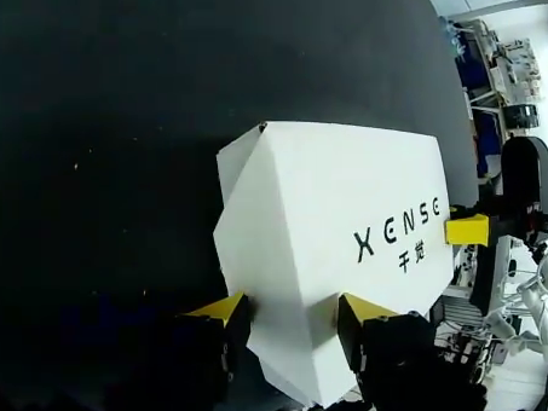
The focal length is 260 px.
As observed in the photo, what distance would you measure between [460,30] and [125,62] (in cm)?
484.9

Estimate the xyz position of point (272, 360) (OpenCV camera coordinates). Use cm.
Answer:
(-0.2, 7.6, 10.9)

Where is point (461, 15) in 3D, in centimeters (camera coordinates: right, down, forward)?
(298.9, -316.9, 242.3)

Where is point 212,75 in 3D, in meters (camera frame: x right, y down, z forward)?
(-0.034, -0.069, 0.121)

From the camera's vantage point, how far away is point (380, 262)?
0.419 ft

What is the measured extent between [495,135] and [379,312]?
4.504m

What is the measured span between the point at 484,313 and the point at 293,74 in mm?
1513

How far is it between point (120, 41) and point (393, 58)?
278 millimetres

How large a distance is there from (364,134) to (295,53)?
0.080 meters

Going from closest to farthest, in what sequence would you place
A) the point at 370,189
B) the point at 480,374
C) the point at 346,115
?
the point at 370,189 → the point at 346,115 → the point at 480,374

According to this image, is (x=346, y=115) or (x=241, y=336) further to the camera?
(x=346, y=115)

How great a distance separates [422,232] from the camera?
0.159 m

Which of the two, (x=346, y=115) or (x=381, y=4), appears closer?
(x=346, y=115)

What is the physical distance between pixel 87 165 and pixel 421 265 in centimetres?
20.7

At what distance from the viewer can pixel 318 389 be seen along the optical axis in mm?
93

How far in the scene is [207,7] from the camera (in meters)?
0.116

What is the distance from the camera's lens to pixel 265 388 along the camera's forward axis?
136 millimetres

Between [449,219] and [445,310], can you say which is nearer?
[449,219]

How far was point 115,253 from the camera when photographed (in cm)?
9.5

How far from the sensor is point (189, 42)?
112mm

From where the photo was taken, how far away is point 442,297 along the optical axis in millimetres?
1446

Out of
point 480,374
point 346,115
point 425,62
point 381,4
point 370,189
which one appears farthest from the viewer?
point 480,374

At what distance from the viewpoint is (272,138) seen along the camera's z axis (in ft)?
0.292
